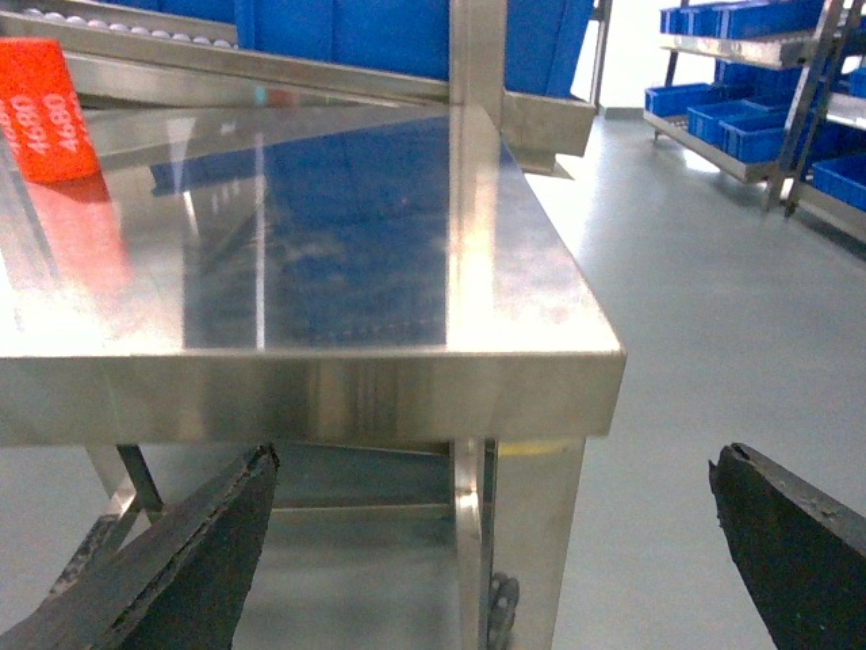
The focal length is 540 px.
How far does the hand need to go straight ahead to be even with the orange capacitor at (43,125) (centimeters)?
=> 30 cm ahead.
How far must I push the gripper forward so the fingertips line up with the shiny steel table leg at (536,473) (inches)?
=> Still 4 in.
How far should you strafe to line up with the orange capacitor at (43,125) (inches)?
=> That's 11 in to the left.
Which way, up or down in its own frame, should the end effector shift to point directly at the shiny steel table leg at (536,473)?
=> Go down.
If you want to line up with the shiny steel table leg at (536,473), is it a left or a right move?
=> Pretty sure it's right.
